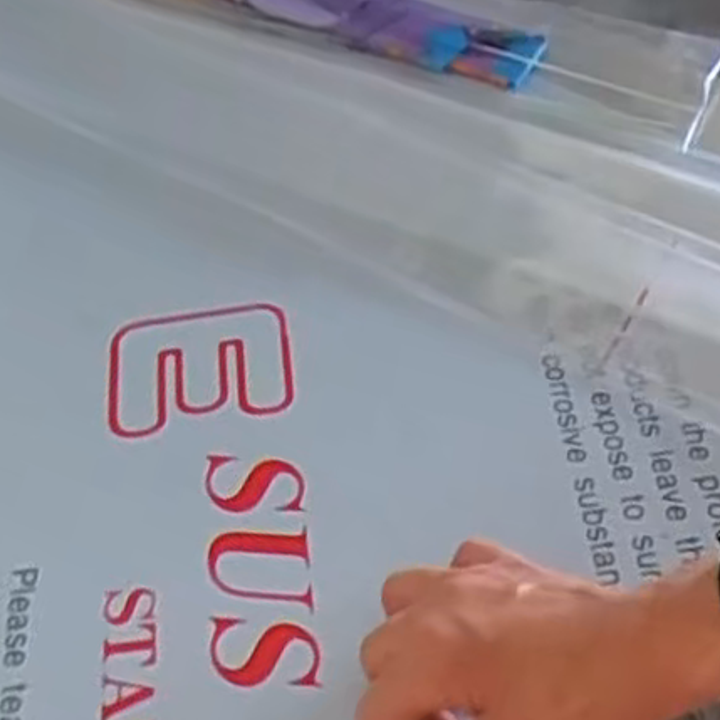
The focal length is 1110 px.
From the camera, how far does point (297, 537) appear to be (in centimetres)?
50.8

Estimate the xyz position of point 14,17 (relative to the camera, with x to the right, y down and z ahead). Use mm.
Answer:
(-228, -226, 737)

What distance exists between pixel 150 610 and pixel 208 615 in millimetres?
27

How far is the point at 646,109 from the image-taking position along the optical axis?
2.036 feet

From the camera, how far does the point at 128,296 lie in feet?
1.981

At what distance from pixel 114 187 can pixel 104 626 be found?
0.259 meters

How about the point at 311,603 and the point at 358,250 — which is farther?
the point at 358,250

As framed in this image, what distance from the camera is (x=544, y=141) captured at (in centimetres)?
61.4

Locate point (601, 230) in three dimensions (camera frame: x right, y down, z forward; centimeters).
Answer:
(12.8, -6.8, 57.9)

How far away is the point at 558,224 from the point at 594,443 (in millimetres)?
132

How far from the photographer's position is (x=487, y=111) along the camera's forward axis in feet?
2.081

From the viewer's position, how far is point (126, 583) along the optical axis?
0.507 metres

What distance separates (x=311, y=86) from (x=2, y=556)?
32.3 centimetres

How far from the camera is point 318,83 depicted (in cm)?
66.9

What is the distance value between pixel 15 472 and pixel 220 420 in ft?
0.328

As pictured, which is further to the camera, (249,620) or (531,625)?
(249,620)

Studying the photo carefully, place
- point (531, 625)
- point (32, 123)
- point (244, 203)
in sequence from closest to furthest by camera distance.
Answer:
point (531, 625) → point (244, 203) → point (32, 123)

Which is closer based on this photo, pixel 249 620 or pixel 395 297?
pixel 249 620

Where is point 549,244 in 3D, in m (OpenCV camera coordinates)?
(0.100, -0.061, 0.578)

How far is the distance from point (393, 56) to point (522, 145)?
0.110 metres

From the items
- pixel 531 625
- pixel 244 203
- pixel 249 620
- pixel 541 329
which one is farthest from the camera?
pixel 244 203

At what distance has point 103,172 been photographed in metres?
0.647

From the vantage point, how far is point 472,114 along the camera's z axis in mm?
635
